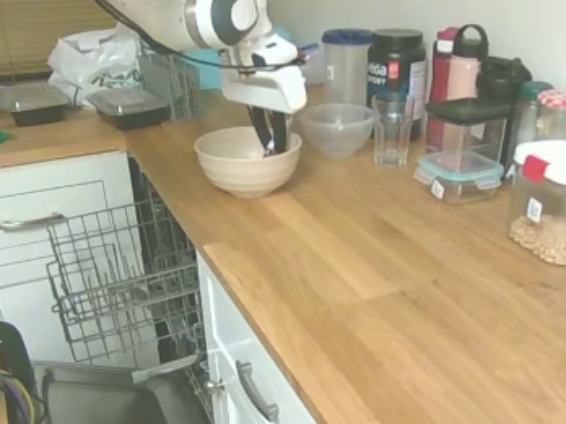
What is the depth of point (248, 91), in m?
1.11
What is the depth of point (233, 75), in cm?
112.5
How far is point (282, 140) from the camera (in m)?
1.15
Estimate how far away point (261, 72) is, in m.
1.04
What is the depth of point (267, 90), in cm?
106.9
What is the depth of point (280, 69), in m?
1.02
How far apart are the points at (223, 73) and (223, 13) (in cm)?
22.7
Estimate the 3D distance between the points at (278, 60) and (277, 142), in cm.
16.9
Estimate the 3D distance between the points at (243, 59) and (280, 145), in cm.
17.5
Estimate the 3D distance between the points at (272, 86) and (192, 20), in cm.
18.1
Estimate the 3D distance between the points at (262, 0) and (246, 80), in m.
0.14
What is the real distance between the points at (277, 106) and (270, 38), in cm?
11.1
